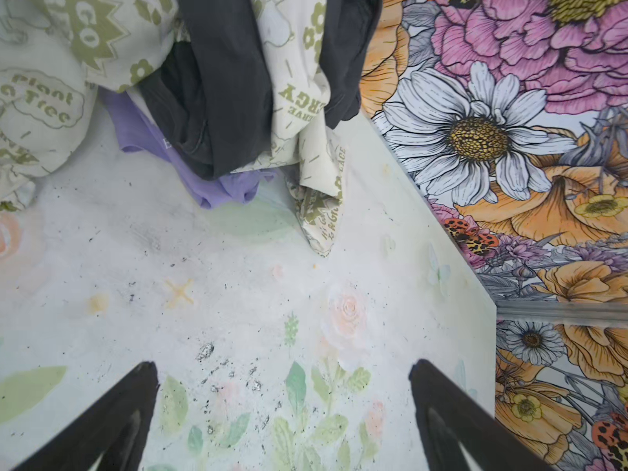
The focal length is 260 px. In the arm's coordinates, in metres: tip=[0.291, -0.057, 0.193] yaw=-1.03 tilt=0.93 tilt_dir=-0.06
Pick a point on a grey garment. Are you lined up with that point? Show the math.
Grey garment: pixel (228, 102)
Spot straight below the gripper: (157, 333)
Gap right in the image: about 0.013 m
Gap up in the image: about 0.167 m
Image right, in the arm's axes = (cos(yaw), sin(yaw)) = (cos(-1.03), sin(-1.03)) = (0.515, -0.857)
Image up, in the arm's axes = (-sin(yaw), cos(yaw)) = (0.857, 0.515)
Move = gap right * image right + gap up * image up = 0.013 * (0.515, -0.857) + 0.167 * (0.857, 0.515) = (0.150, 0.075) m
New position = tip + move = (0.291, -0.057) + (0.150, 0.075) = (0.441, 0.018) m
Length of the move = sqrt(0.150^2 + 0.075^2) = 0.168 m
Lined up (within 0.02 m)? 0.168 >= 0.02, so no
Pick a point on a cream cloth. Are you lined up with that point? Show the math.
Cream cloth: pixel (20, 81)
Spot straight below the gripper: (157, 333)
Gap right in the image: about -0.109 m
Gap up in the image: about 0.151 m
Image right, in the arm's axes = (cos(yaw), sin(yaw)) = (cos(-1.03), sin(-1.03)) = (0.515, -0.857)
Image up, in the arm's axes = (-sin(yaw), cos(yaw)) = (0.857, 0.515)
Move = gap right * image right + gap up * image up = -0.109 * (0.515, -0.857) + 0.151 * (0.857, 0.515) = (0.073, 0.171) m
New position = tip + move = (0.291, -0.057) + (0.073, 0.171) = (0.364, 0.114) m
Length of the move = sqrt(0.073^2 + 0.171^2) = 0.186 m
Lined up (within 0.02 m)? 0.186 >= 0.02, so no
